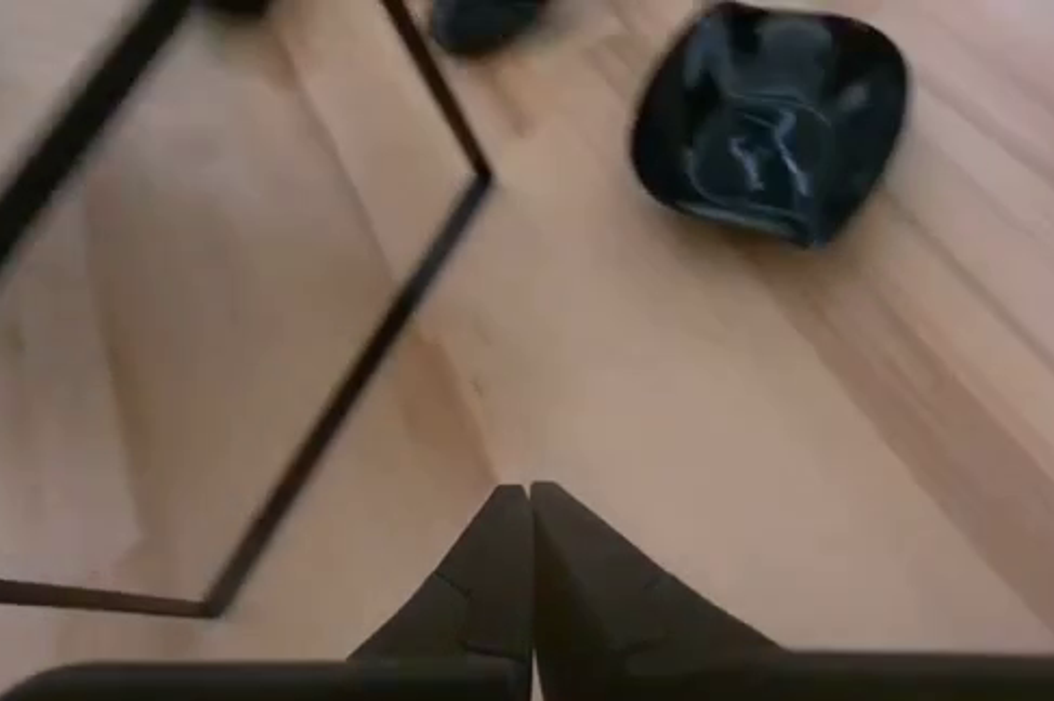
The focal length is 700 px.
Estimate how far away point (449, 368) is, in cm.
26.1
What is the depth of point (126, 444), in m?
0.30
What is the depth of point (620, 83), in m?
0.28
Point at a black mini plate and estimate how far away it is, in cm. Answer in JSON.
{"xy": [778, 94], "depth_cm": 23.2}
